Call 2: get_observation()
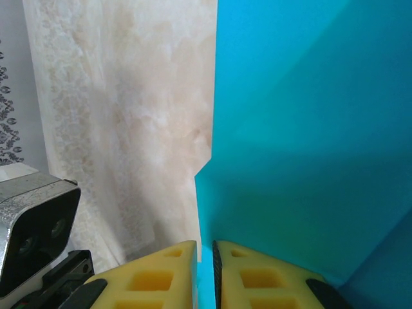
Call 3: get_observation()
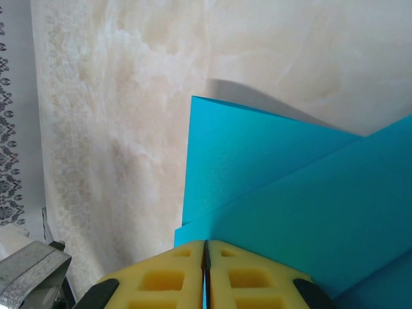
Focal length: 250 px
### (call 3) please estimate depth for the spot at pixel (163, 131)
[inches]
4.8 inches.

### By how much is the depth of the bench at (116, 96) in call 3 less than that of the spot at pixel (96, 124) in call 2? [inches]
1.4 inches.

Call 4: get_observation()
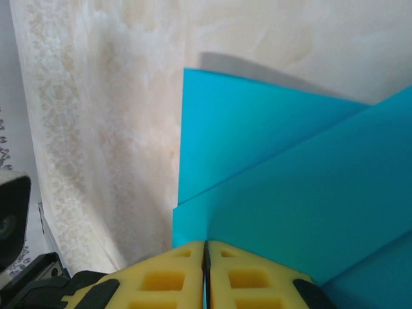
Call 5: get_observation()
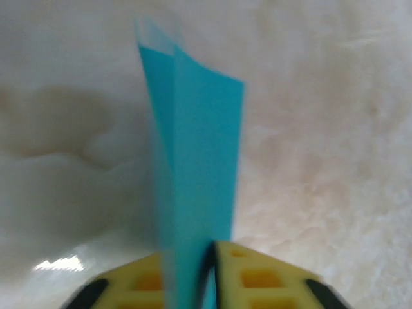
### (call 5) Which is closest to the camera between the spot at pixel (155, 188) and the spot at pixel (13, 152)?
The spot at pixel (13, 152).

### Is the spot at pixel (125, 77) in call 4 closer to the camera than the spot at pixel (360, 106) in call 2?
No.

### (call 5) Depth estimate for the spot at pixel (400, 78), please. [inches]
8.4 inches.

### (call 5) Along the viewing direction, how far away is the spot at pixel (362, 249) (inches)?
9.6 inches.

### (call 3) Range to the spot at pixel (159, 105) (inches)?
4.9 inches.

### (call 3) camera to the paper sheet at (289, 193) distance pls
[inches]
2.6 inches.

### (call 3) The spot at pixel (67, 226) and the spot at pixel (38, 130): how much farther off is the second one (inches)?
6.2 inches.

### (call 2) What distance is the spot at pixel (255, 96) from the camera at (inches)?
2.8 inches.

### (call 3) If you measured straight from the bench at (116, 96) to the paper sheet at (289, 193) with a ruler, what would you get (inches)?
5.4 inches.

